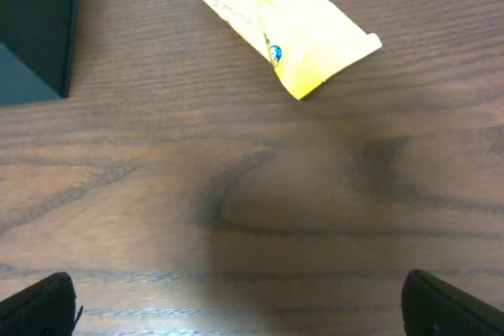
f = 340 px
| remaining gripper advance to the yellow packet | 0.131 m |
| shift to point the jaws at the yellow packet | 0.039 m to the right; 0.064 m up |
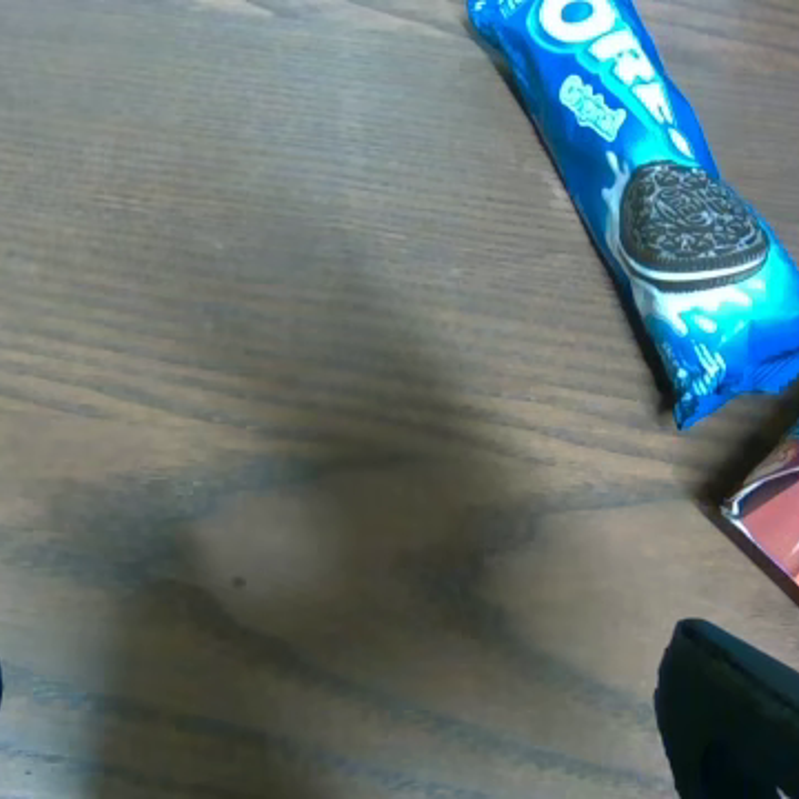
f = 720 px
| remaining gripper advance to the glossy blue packet | 0.117 m |
| shift to point the jaws at the glossy blue packet | 0.114 m to the right; 0.007 m up |
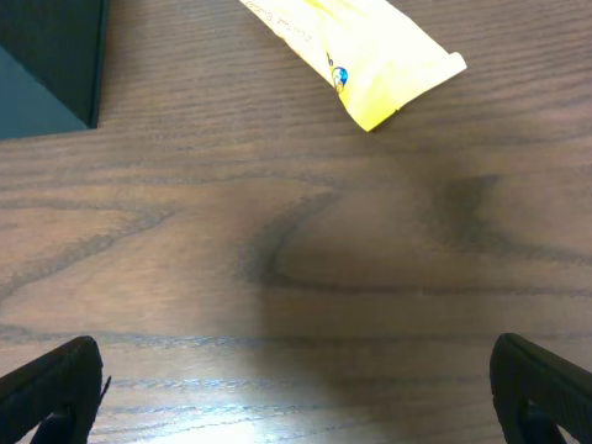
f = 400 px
| remaining gripper advance to the small yellow packet | 0.138 m |
| shift to point the jaws at the small yellow packet | 0.031 m to the right; 0.071 m up |
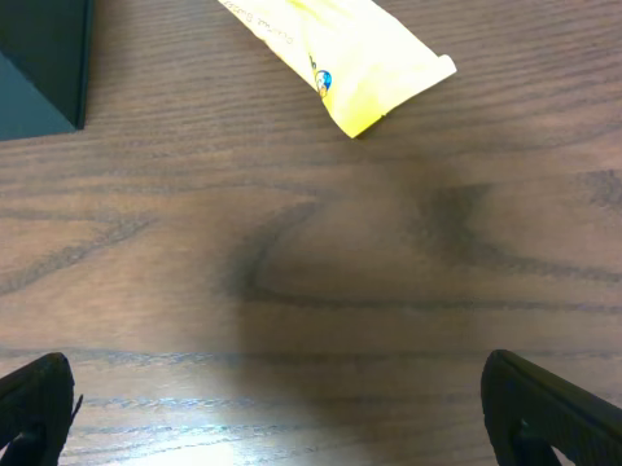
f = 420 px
| remaining gripper advance to the yellow packet | 0.133 m |
| shift to point the jaws at the yellow packet | 0.037 m to the right; 0.066 m up |
